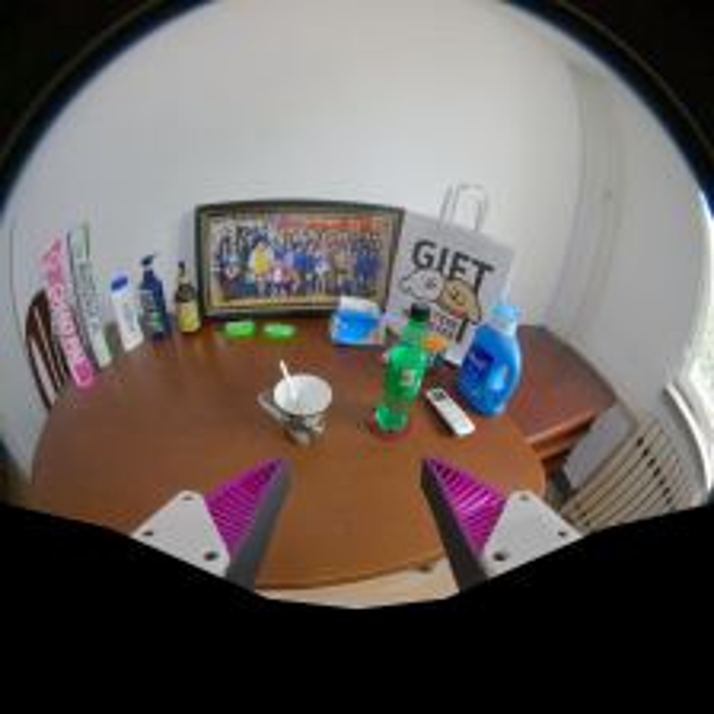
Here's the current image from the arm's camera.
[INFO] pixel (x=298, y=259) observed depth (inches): 30.1
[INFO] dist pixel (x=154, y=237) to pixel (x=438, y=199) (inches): 36.7
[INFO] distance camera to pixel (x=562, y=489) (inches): 45.0
